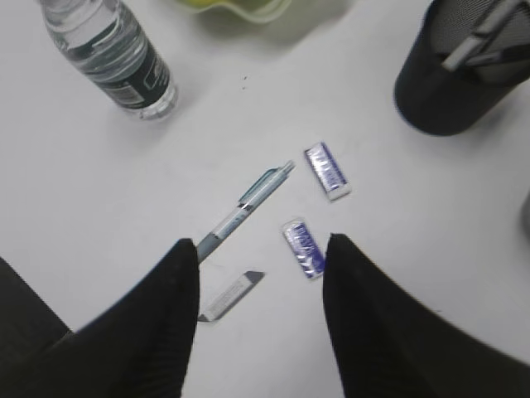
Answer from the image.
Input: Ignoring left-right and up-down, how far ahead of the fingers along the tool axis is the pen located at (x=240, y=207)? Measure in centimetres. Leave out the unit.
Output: 22.2
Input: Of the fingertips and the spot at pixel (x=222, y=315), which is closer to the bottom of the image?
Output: The spot at pixel (x=222, y=315).
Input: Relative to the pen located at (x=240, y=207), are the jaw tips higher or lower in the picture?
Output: Lower.
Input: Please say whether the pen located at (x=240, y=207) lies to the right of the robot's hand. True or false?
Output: False.
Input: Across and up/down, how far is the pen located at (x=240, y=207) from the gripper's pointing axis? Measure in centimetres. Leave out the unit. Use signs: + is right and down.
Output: [-1.7, 9.6]
